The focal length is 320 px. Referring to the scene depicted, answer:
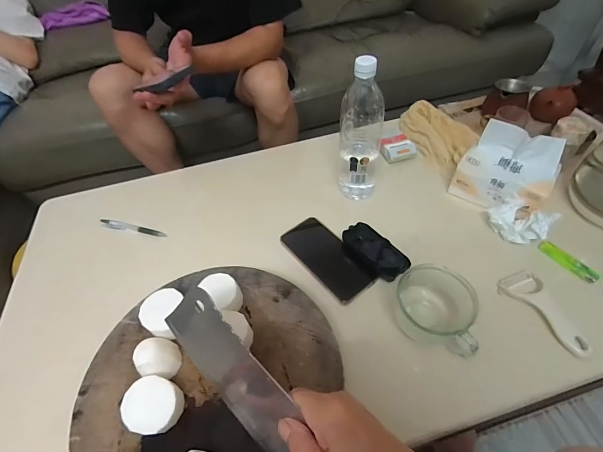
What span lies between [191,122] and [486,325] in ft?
3.241

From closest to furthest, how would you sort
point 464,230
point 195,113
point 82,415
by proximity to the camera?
1. point 82,415
2. point 464,230
3. point 195,113

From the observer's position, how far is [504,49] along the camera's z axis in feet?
3.933

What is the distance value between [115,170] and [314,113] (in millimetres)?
786

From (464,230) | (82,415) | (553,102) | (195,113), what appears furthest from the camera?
(195,113)

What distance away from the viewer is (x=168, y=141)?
39.27 inches

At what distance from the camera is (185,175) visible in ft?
2.453

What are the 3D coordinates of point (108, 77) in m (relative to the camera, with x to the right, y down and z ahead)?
(-0.506, -0.391, 0.853)

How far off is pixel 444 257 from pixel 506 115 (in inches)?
13.99

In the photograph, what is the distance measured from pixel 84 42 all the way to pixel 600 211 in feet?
5.494

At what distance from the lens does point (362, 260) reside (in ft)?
1.700

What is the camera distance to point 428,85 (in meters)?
1.284

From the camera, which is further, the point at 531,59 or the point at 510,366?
the point at 531,59

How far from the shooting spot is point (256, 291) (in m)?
0.458

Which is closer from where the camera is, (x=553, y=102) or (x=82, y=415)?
(x=82, y=415)

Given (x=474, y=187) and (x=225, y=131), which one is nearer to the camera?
(x=474, y=187)

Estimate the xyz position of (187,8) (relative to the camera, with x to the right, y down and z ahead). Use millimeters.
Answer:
(-302, -580, 864)

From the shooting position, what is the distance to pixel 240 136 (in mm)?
1119

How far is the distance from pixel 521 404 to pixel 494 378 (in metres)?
0.035

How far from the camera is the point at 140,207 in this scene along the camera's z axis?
0.727 meters

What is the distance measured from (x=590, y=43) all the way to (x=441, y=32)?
806 millimetres

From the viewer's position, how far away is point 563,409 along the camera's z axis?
0.783 metres

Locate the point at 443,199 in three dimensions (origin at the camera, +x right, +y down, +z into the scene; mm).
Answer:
(267, -50, 609)
